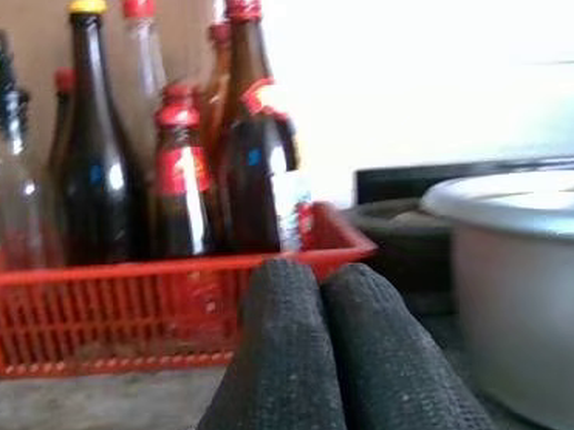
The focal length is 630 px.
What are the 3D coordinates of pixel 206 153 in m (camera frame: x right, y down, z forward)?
(-0.060, -0.045, 0.462)

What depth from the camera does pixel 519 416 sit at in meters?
0.352

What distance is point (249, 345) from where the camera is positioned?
0.072 metres

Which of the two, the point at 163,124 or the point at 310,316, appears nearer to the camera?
the point at 310,316

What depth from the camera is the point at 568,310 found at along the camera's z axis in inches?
11.78

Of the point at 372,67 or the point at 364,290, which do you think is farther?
the point at 372,67

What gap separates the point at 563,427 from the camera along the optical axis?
32.3 cm

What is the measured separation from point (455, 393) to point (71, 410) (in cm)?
36.4

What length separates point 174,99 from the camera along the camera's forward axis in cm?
47.4

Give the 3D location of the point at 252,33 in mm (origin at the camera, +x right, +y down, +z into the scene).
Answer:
(-25, -129, 447)

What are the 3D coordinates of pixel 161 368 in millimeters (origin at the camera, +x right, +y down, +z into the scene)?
(-89, 109, 438)

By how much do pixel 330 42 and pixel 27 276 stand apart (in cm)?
38.3

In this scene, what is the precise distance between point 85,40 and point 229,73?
10.7cm

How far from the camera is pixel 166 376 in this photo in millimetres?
429

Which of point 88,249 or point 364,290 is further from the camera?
point 88,249

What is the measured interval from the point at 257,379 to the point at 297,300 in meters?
0.017

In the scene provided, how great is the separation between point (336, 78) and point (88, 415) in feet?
1.346

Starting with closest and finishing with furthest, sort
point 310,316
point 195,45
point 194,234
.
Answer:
point 310,316 < point 194,234 < point 195,45

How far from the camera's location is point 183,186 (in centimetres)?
44.1

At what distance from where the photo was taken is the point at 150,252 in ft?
1.532

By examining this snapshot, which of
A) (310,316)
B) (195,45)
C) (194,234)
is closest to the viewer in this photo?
(310,316)

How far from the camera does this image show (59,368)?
43.3 centimetres

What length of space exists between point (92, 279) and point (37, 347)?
0.231ft
